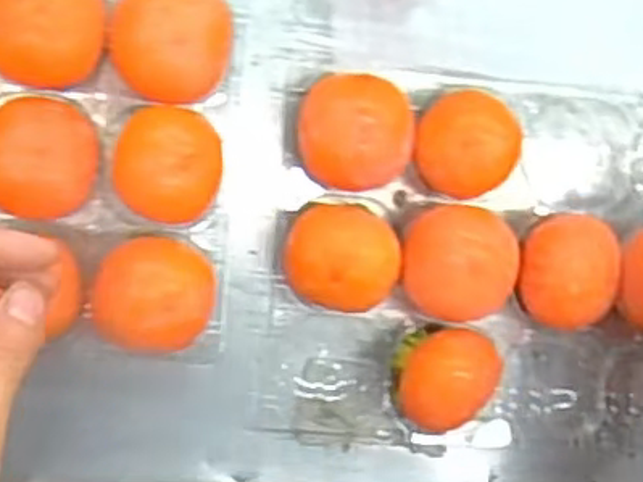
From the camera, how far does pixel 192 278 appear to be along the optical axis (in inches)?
15.46

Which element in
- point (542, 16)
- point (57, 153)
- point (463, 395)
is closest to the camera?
point (57, 153)

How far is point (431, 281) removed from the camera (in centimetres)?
41.5

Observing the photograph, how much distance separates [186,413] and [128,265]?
3.55 inches

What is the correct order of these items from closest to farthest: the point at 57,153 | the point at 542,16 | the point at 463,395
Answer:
the point at 57,153
the point at 463,395
the point at 542,16

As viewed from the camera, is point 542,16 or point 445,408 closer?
point 445,408

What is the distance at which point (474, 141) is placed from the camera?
0.412m

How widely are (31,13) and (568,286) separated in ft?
0.837

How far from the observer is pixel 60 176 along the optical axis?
378mm

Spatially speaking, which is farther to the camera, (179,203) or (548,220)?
(548,220)

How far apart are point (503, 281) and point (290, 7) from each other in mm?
153

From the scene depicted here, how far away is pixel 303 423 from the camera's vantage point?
446mm

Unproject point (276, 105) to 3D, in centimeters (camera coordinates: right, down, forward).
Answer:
(-2.1, -6.2, 43.0)

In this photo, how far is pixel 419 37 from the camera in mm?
416

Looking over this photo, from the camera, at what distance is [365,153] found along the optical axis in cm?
39.8

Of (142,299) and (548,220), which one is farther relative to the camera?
(548,220)

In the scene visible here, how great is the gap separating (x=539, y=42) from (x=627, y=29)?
43mm

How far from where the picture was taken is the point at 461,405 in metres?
0.417

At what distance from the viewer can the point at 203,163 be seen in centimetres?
38.8

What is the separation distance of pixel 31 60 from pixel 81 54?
0.020m

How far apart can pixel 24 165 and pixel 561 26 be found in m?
0.261

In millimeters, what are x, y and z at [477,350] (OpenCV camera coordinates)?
(69, 48, 421)

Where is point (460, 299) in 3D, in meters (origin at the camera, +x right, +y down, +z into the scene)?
(0.060, 0.025, 0.416)
